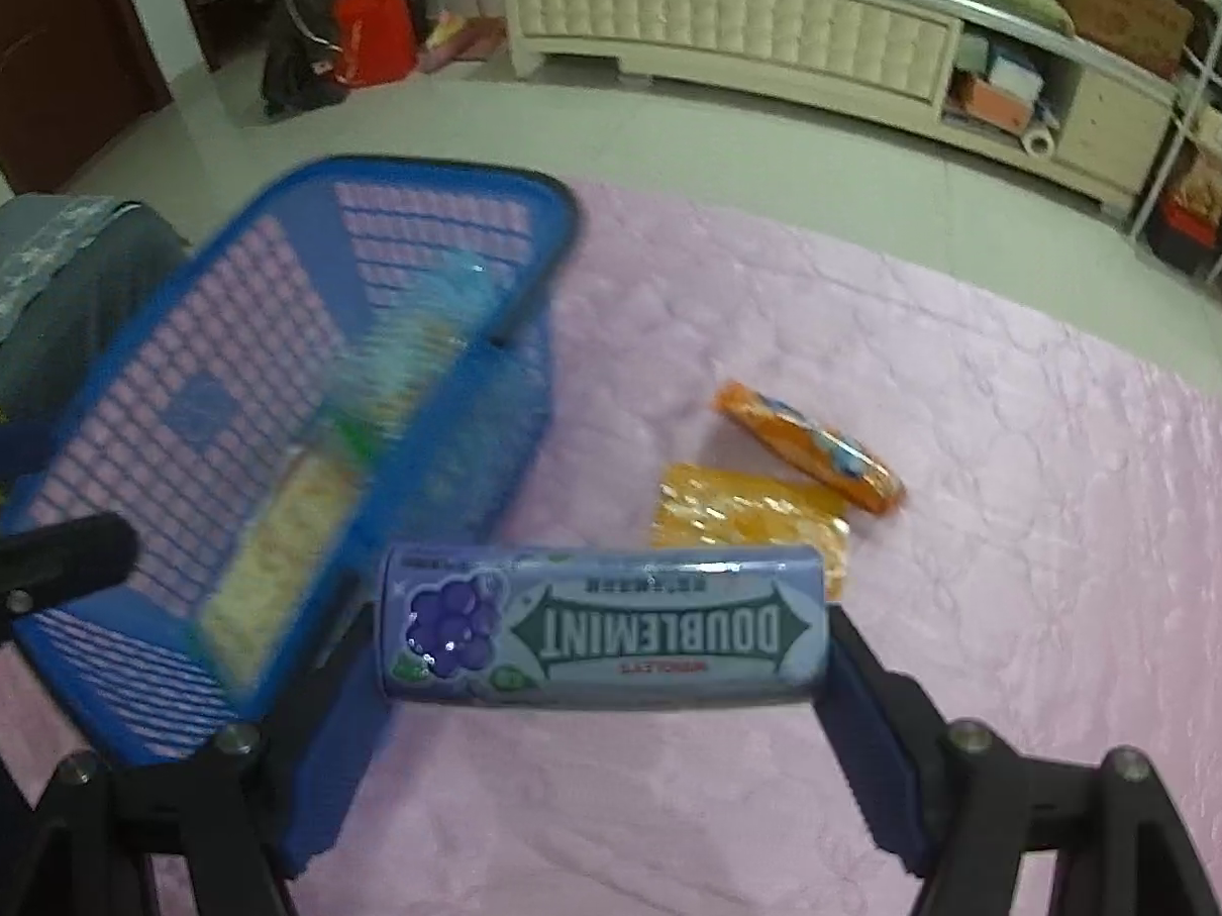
Question: Which of the orange snack bar or the purple Doublemint tube sits with a smaller gap to the image's lower border?
A: the orange snack bar
B: the purple Doublemint tube
Answer: B

Question: If this picture were rotated 90 degrees counterclockwise, which of the purple Doublemint tube or the orange snack bar would be further left?
A: the purple Doublemint tube
B: the orange snack bar
Answer: B

Question: For someone facing the camera, would it be right to tell them the purple Doublemint tube is on their right compared to the orange snack bar?
A: yes
B: no
Answer: A

Question: Suppose the lens faces north horizontally: is the orange snack bar more to the west or east of the image centre?
A: east
B: west
Answer: A

Question: When painting this scene from back to front, would the orange snack bar be painted after the purple Doublemint tube?
A: yes
B: no
Answer: B

